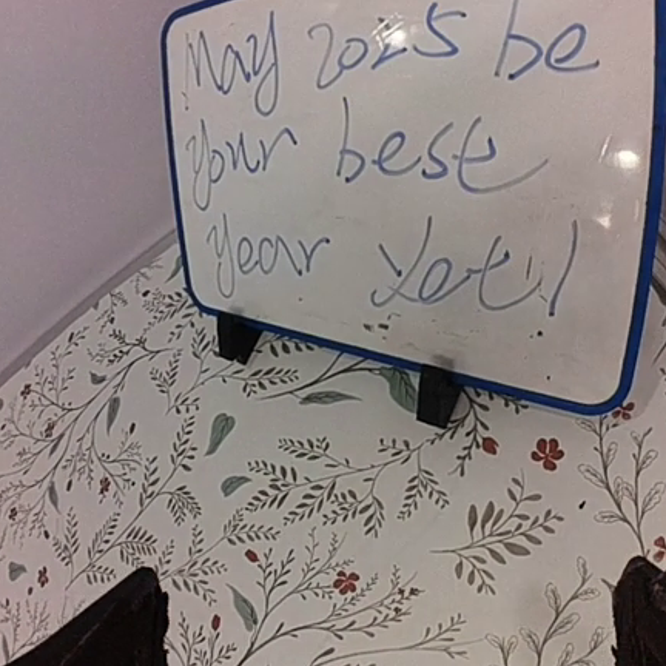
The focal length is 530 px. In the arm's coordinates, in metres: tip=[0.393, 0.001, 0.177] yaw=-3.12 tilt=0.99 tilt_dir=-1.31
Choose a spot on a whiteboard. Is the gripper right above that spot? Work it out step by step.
Whiteboard: at (417, 148)
Going straight down, the gripper lands at: (509, 590)
Gap right in the picture ≈ -0.004 m
Gap up in the picture ≈ 0.186 m
Picture right, in the arm's axes = (cos(yaw), sin(yaw)) = (cos(-3.12), sin(-3.12)) = (-1.000, -0.022)
Picture up, in the arm's axes = (-sin(yaw), cos(yaw)) = (0.022, -1.000)
Move = gap right * picture right + gap up * picture up = -0.004 * (-1.000, -0.022) + 0.186 * (0.022, -1.000) = (0.008, -0.186) m
Goal = tip + move = (0.393, 0.001) + (0.008, -0.186) = (0.401, -0.185) m
Length of the move = sqrt(0.008^2 + (-0.186)^2) = 0.186 m
Lined up (within 0.02 m)? 0.186 >= 0.02, so no
